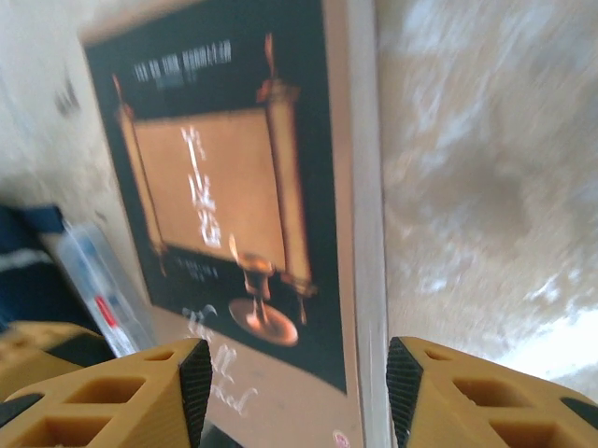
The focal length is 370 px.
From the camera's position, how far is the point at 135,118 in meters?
0.164

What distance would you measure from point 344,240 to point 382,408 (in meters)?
0.068

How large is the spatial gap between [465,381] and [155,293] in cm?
17.6

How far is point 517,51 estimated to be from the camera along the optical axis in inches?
3.66

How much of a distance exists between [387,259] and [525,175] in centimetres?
5.2

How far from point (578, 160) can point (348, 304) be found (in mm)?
77

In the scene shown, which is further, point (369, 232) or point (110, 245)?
point (110, 245)

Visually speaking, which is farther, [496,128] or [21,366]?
[21,366]

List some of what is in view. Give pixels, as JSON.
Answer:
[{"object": "clear packet", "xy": [94, 274]}]

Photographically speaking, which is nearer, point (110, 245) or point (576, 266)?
point (576, 266)

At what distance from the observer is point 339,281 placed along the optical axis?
125 millimetres

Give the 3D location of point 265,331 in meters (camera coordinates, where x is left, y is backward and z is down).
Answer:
(0.013, -0.157, 0.047)

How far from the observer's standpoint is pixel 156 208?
17.8 centimetres

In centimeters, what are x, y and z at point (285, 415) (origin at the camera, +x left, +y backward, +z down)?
(0.5, -16.3, 8.6)

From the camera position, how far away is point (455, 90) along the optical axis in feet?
0.340

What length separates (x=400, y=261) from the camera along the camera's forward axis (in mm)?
130

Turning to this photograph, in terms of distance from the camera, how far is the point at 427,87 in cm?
10.8

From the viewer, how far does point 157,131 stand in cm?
15.8
